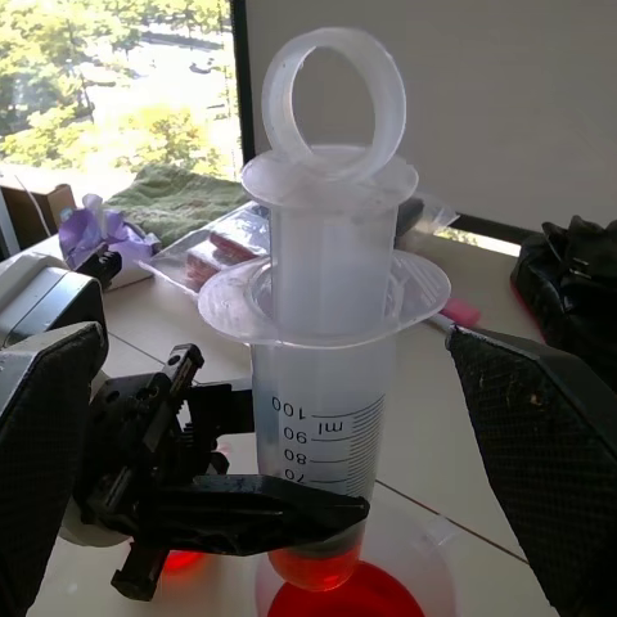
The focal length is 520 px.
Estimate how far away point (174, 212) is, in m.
0.74
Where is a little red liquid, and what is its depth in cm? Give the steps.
Position in the image: (314, 566)
Edges: (278, 572), (355, 565)
Apparent size = √((355 − 278)² + (572 − 565)²) = 77 px
Physical size ≈ 2.7 cm
Distance from the camera = focal length × physical size ÷ apparent size = 520 × 2.7 ÷ 77 = 18.2 cm
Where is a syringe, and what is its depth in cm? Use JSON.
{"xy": [325, 346], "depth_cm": 11.4}
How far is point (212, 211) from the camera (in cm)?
72.8
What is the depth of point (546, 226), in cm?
50.7
